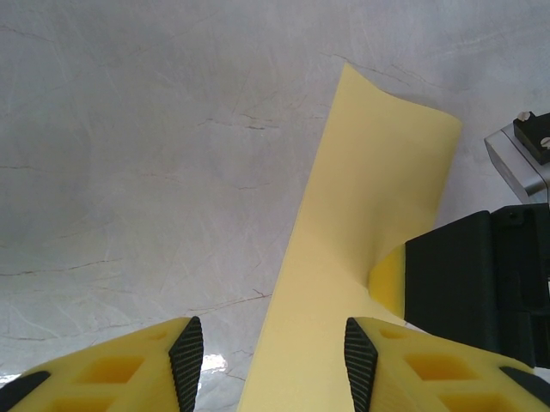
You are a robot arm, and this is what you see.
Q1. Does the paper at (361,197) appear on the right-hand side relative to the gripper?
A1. Yes.

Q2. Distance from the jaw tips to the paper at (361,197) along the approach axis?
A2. 11.0 centimetres.

